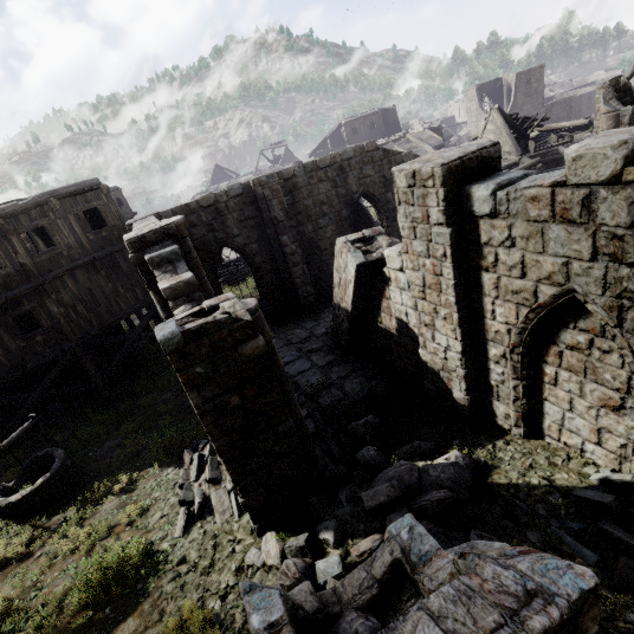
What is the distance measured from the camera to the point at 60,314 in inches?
606

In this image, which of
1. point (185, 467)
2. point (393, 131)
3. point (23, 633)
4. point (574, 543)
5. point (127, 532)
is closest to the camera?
point (574, 543)

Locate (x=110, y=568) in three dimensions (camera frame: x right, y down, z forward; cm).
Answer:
(-387, 470, 674)

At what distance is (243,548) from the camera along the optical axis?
22.4 ft

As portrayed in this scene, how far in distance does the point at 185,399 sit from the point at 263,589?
47.8ft

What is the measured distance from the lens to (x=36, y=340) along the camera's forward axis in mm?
14697

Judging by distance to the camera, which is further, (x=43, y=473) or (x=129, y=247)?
(x=43, y=473)

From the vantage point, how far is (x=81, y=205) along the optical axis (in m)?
15.8

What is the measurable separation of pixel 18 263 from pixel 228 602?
49.1 ft

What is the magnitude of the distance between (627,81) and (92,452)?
25.5 metres

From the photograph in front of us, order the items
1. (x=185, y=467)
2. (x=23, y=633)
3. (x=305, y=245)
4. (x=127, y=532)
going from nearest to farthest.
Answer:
(x=23, y=633) < (x=127, y=532) < (x=185, y=467) < (x=305, y=245)

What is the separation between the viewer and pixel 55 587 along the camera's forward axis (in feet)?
22.8

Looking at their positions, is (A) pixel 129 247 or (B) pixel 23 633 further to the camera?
(A) pixel 129 247

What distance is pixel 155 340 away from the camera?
76.5 feet

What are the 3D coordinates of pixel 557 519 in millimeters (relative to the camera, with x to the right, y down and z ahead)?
(3611, 3065, 5926)

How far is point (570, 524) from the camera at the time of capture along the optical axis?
227 inches

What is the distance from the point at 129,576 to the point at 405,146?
41203 millimetres

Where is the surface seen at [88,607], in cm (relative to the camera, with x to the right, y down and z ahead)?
(-406, 513, 634)

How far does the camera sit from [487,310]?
23.3 ft

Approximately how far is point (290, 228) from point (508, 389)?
1067 cm

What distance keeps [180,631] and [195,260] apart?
321 inches

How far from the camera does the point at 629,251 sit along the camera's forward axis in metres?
4.73

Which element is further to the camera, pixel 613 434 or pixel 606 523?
pixel 613 434
